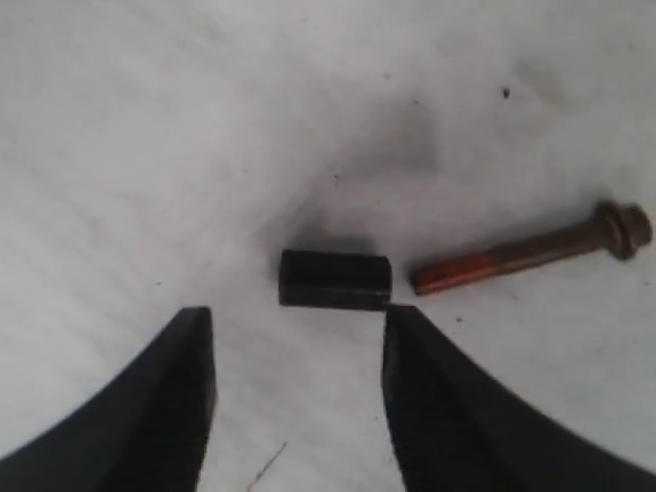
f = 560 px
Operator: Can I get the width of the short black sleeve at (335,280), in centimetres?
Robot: 1.7cm.
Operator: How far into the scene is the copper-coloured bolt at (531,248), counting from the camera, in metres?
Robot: 0.186m.
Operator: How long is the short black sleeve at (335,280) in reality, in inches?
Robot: 1.4in.
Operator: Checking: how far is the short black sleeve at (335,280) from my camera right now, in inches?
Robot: 6.8in.
